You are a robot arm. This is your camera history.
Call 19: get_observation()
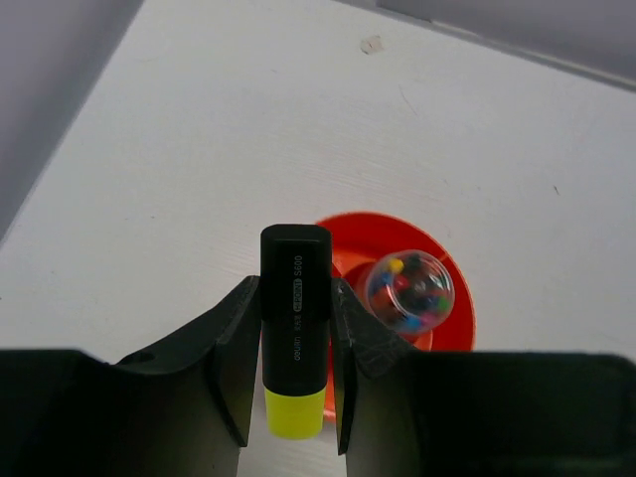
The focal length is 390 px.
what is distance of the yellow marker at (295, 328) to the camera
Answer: The estimated depth of the yellow marker at (295, 328) from the camera is 14.2 centimetres.
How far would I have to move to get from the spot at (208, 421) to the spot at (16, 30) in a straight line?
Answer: The real-world distance between the spot at (208, 421) and the spot at (16, 30) is approximately 44.1 centimetres.
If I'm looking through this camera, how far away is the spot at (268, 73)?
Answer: The spot at (268, 73) is at a depth of 43.6 centimetres.
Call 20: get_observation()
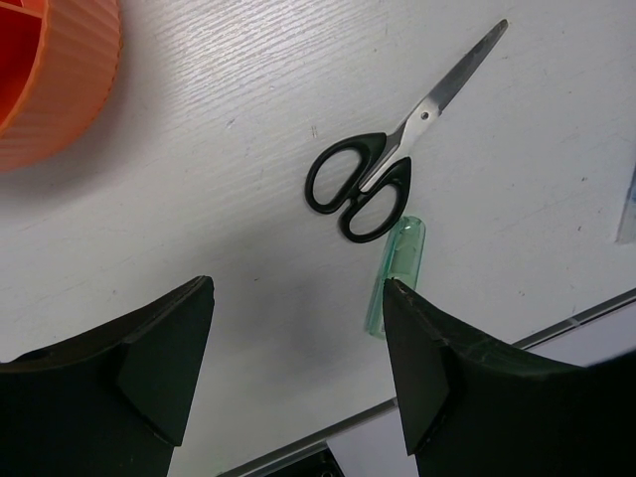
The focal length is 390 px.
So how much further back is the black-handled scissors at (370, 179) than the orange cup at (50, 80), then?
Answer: With the orange cup at (50, 80) set to zero depth, the black-handled scissors at (370, 179) sit at 10.2 centimetres.
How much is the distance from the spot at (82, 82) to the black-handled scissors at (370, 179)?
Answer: The distance separating the spot at (82, 82) and the black-handled scissors at (370, 179) is roughly 15.5 centimetres.
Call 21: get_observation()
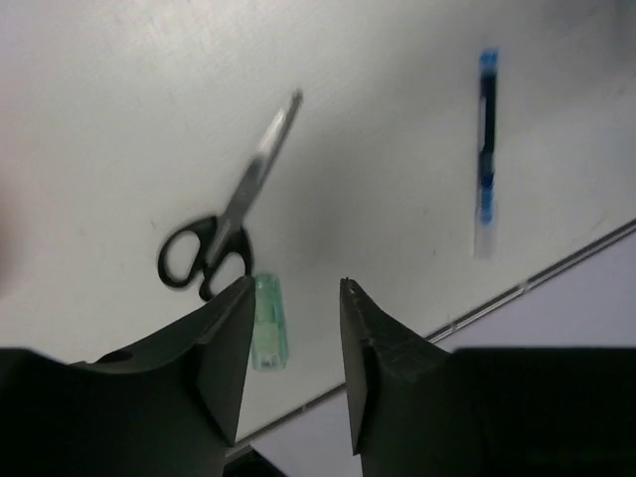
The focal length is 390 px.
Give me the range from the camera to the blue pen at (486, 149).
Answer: The blue pen at (486, 149) appears at a camera distance of 25.5 centimetres.
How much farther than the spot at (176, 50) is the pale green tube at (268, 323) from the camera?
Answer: Behind the spot at (176, 50), at a greater camera distance, sits the pale green tube at (268, 323), by 7.2 centimetres.
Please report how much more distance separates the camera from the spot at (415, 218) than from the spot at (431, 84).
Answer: Measured from the camera, the spot at (415, 218) sits behind the spot at (431, 84) by 3.8 centimetres.
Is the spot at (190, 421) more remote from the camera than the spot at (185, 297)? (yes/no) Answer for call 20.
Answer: yes
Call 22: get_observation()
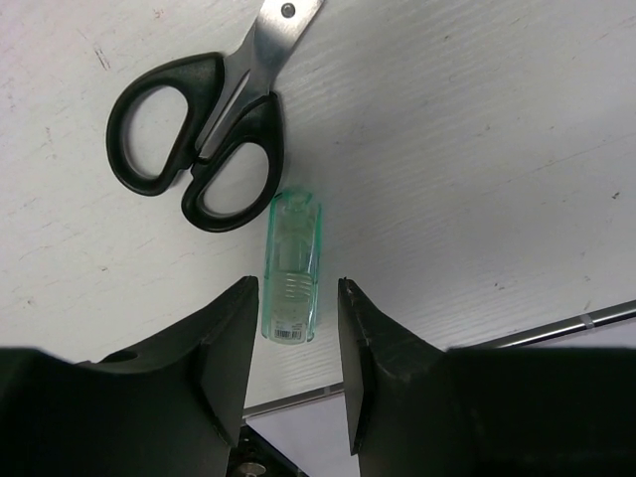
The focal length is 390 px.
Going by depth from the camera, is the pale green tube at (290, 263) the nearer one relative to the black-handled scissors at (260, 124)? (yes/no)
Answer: no
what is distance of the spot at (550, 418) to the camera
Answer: The spot at (550, 418) has a depth from the camera of 3.1 centimetres.
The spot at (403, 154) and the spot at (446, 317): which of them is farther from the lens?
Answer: Between the spot at (403, 154) and the spot at (446, 317), the object deeper in the scene is the spot at (446, 317).
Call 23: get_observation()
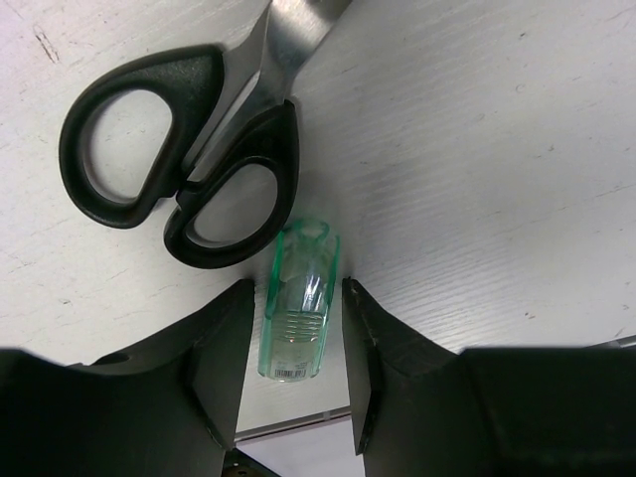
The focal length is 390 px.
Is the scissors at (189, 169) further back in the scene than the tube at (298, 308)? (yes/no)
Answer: no
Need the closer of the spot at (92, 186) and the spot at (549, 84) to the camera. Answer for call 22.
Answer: Comparing the spot at (92, 186) and the spot at (549, 84), the smaller distance from the camera belongs to the spot at (549, 84).
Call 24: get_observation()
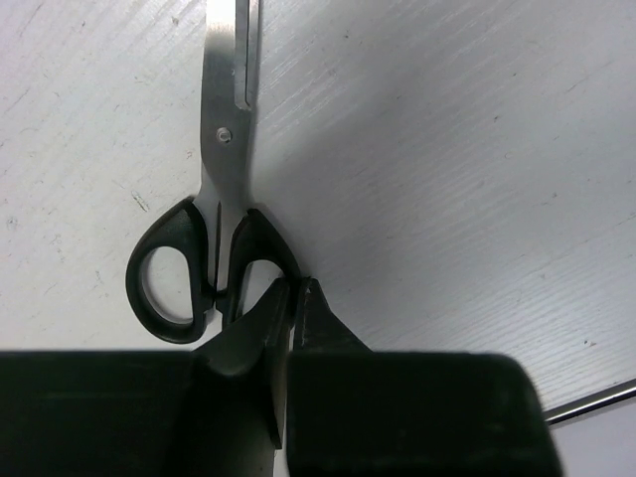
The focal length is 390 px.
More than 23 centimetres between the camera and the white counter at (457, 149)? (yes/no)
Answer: no
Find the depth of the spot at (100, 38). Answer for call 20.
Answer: The camera is separated from the spot at (100, 38) by 16.2 centimetres.
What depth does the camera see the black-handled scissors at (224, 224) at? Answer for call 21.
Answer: The scene depth at the black-handled scissors at (224, 224) is 26.4 centimetres.
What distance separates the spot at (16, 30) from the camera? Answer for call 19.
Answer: The spot at (16, 30) lies at roughly 35.2 centimetres from the camera.
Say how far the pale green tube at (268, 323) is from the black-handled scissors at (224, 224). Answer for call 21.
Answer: The direct distance between the pale green tube at (268, 323) and the black-handled scissors at (224, 224) works out to 8.3 centimetres.
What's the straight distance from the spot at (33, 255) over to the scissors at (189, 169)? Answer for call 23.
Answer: The 3D distance between the spot at (33, 255) and the scissors at (189, 169) comes to 7.4 centimetres.
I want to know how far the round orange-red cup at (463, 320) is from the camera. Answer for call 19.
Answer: Seen from the camera, the round orange-red cup at (463, 320) lies at a depth of 27.9 centimetres.
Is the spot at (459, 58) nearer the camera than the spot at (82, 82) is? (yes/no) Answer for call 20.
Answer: no
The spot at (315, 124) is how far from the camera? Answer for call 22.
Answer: The z-distance from the camera to the spot at (315, 124) is 14.3 centimetres.
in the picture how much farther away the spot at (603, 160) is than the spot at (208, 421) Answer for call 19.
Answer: Compared with the spot at (208, 421), the spot at (603, 160) is farther from the lens by 37.3 centimetres.
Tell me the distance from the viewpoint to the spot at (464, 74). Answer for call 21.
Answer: The estimated depth of the spot at (464, 74) from the camera is 23.9 centimetres.
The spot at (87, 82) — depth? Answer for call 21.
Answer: Looking through the camera, the spot at (87, 82) is about 22.4 centimetres away.
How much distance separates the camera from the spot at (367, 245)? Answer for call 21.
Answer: The distance between the lens and the spot at (367, 245) is 28.4 centimetres.
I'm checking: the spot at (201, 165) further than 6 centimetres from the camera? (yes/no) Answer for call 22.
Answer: yes
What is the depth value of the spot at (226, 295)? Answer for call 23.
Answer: The depth of the spot at (226, 295) is 12.0 centimetres.
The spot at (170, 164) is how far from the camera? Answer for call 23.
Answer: Relative to the camera, the spot at (170, 164) sits at a depth of 10.8 centimetres.
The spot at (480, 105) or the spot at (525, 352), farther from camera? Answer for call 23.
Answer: As for the spot at (480, 105) and the spot at (525, 352), the farther away is the spot at (480, 105).
